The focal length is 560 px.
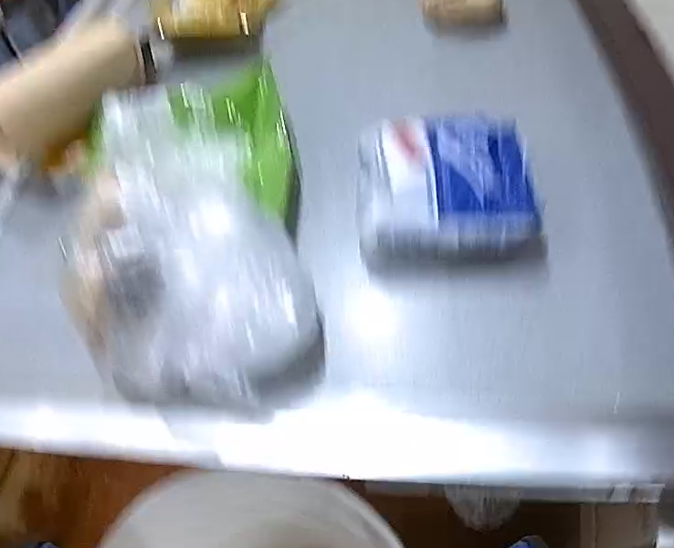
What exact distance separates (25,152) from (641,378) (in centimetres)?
30.8

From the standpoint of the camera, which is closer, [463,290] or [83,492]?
[463,290]

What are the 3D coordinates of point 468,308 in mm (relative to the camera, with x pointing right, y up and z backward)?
(50, -12, -213)

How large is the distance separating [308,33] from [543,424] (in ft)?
0.920

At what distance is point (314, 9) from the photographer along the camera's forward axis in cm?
36.5

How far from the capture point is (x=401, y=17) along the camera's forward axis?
0.343m

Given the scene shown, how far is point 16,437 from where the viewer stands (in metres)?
0.200

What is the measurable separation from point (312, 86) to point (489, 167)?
0.441 ft

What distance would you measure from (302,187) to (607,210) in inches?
5.50

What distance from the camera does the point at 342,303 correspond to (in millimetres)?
222

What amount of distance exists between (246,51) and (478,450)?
0.283m

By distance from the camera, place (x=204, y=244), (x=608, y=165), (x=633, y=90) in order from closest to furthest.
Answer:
(x=204, y=244) → (x=608, y=165) → (x=633, y=90)

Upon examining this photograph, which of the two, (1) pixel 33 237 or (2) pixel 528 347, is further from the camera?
(1) pixel 33 237

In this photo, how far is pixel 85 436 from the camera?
0.196 m

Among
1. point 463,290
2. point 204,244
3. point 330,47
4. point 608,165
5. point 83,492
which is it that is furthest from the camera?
point 83,492

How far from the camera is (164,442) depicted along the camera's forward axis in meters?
0.190

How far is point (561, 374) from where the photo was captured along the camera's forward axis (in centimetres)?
19.1

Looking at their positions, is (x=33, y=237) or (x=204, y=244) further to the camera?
(x=33, y=237)

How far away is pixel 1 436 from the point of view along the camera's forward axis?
0.663 ft

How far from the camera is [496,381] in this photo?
0.635 ft

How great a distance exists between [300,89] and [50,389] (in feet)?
0.678

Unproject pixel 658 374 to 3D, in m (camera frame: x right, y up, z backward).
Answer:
(0.122, -0.031, -0.185)

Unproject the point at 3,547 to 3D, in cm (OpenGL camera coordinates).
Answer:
(-59.8, -46.3, -78.5)
